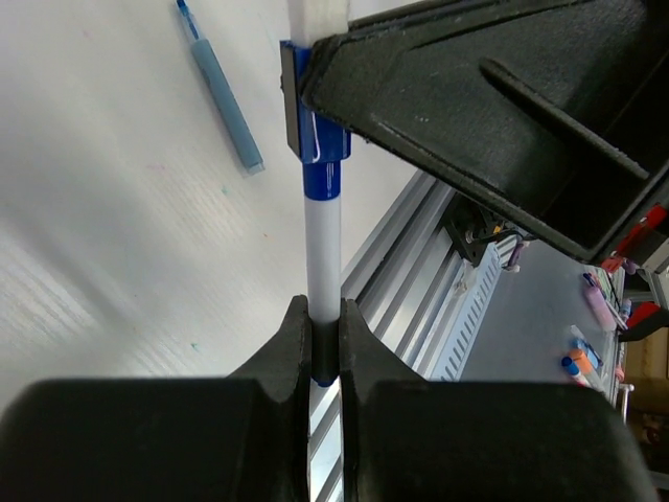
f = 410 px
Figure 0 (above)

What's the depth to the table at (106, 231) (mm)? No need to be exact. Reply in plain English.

Somewhere near 190 millimetres.

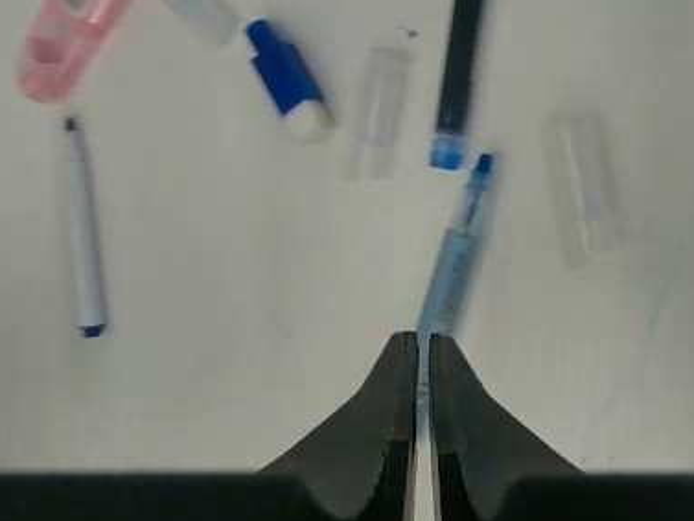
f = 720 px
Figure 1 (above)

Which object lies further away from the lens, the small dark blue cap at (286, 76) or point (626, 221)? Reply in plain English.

The small dark blue cap at (286, 76) is deeper.

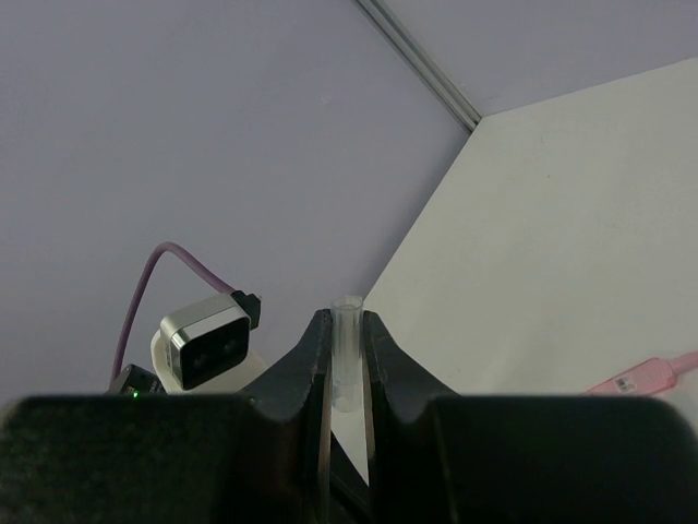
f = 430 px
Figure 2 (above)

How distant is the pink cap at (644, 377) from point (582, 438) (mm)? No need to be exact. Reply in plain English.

~408 millimetres

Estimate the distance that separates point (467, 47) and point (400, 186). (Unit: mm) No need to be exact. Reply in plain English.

Roughly 272 millimetres in a straight line.

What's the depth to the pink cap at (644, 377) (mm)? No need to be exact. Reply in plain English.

That's 360 millimetres.

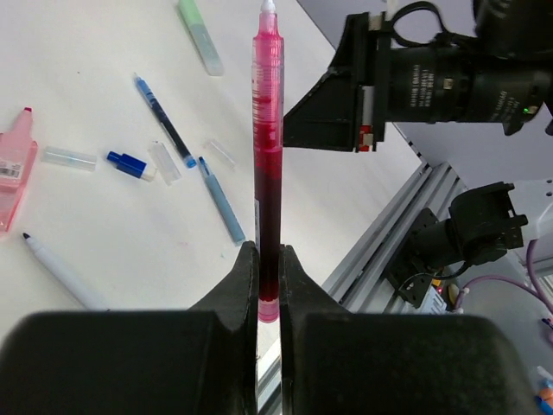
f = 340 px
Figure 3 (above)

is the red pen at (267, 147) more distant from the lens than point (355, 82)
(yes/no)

no

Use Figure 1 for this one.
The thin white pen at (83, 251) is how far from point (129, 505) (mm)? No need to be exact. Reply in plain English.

About 284 millimetres apart.

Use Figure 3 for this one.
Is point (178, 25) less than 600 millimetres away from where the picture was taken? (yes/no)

yes

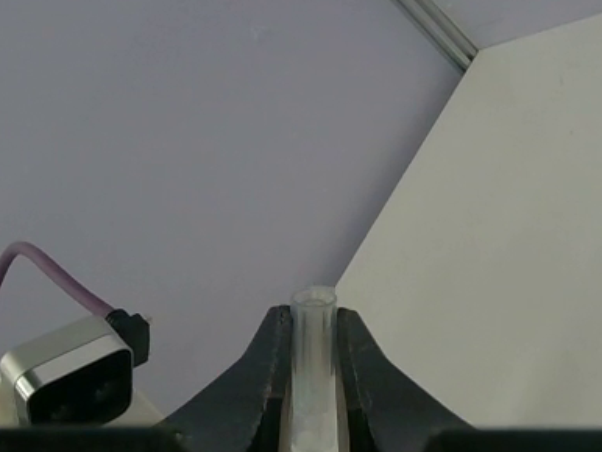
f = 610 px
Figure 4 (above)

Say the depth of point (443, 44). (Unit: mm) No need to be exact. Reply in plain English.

Estimated at 902 millimetres.

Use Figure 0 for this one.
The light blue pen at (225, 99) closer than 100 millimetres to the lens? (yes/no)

no

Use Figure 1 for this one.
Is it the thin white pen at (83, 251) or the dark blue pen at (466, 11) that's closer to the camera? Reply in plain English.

It's the dark blue pen.

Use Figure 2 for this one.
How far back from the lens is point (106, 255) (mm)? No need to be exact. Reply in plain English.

That's 638 millimetres.

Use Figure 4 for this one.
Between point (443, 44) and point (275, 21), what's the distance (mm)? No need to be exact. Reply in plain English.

Close to 265 millimetres.

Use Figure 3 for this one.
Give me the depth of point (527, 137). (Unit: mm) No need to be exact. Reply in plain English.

631 millimetres.

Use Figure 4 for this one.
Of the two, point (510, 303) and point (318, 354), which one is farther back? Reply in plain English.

Point (510, 303) lies farther out.

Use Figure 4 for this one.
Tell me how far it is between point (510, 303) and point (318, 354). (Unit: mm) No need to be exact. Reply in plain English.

About 450 millimetres apart.

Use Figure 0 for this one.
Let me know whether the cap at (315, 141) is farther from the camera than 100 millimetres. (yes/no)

no

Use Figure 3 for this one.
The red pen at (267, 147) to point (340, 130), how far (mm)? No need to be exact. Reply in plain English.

Straight line: 189 millimetres.

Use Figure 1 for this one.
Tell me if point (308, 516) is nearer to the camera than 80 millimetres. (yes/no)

yes

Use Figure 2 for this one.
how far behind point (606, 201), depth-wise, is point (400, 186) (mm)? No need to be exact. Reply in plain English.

It's 339 millimetres deeper.

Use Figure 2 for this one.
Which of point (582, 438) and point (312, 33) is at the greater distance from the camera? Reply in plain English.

Point (312, 33), by depth.

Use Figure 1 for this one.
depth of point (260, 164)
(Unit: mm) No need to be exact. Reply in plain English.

Roughly 260 millimetres.

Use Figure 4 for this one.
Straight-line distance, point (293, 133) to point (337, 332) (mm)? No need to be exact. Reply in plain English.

705 millimetres

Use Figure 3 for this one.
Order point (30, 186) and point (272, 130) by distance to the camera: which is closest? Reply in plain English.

The nearer one is point (272, 130).

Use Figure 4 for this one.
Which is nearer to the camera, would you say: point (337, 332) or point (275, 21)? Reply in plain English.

Point (337, 332) is nearer.

